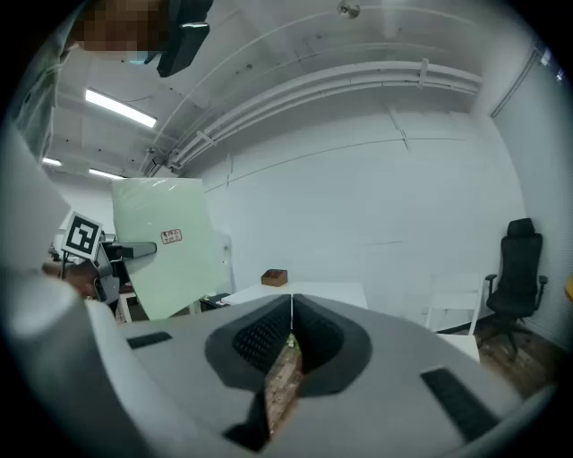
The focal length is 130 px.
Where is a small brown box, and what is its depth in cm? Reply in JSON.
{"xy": [274, 277], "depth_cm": 120.6}
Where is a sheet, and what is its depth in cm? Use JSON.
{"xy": [166, 255], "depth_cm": 25.5}
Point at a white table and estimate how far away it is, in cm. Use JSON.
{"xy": [328, 290], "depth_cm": 95.0}
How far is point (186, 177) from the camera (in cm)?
289.5
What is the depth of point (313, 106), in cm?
156.4
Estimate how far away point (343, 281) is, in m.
1.233
